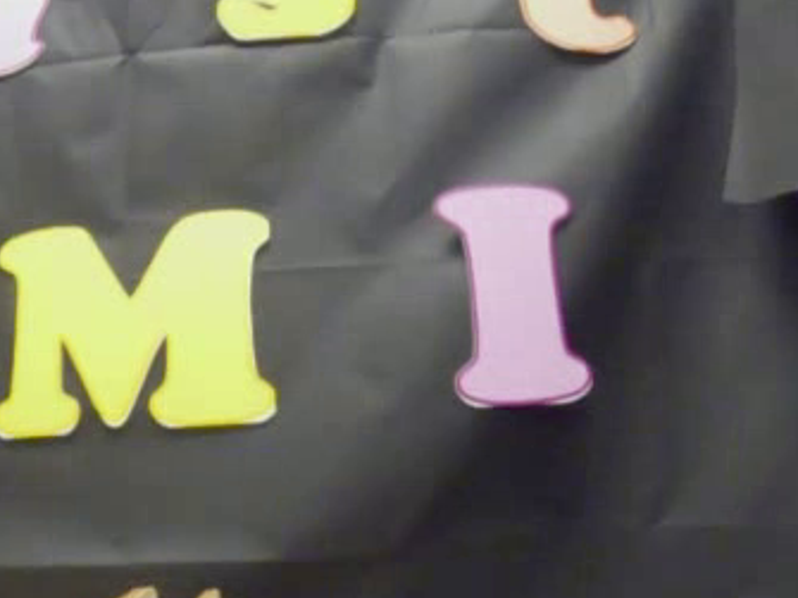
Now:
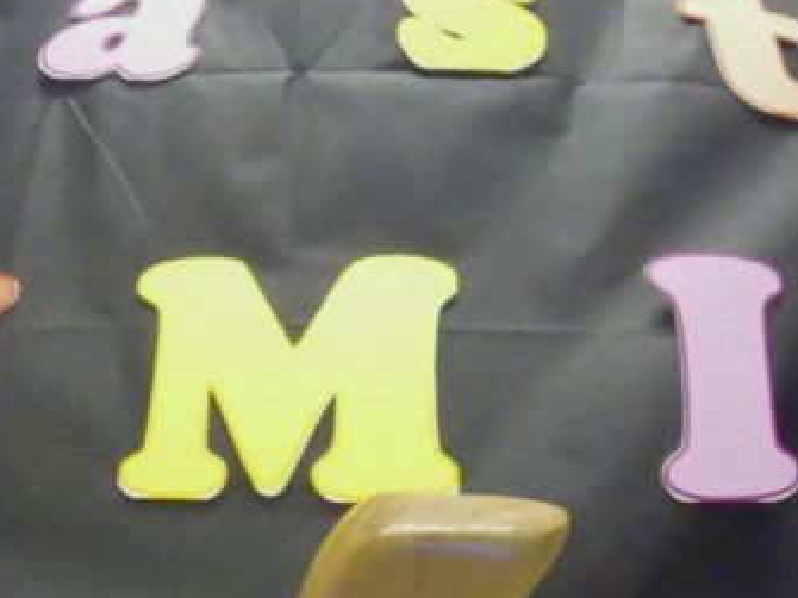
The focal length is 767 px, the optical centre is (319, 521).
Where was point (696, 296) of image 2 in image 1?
[483, 223]
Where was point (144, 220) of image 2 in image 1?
[0, 199]
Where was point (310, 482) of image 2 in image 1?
[149, 412]
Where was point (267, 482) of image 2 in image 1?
[113, 415]
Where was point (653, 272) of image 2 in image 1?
[442, 205]
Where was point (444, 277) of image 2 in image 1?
[258, 226]
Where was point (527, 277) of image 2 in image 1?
[333, 219]
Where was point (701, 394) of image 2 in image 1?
[489, 311]
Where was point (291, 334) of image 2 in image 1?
[128, 288]
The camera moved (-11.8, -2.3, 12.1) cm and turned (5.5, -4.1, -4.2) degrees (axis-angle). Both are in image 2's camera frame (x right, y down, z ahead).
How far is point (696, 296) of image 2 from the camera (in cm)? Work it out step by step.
Same point in image 1: (483, 223)
Lens distortion: too large to triangulate
Depth by eye ~ 70.5 cm
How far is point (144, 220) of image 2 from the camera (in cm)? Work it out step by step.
Same point in image 1: (0, 199)
Lens distortion: too large to triangulate
Depth by eye ~ 78.5 cm
